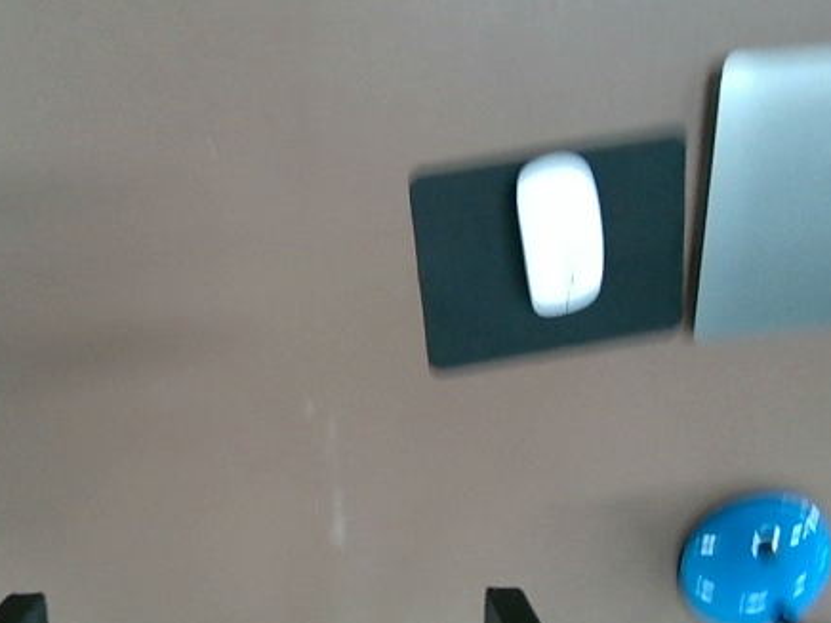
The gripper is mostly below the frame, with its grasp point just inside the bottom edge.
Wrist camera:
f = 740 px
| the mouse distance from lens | 53.0 cm. |
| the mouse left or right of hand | Right. |
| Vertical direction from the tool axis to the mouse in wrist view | Up. |
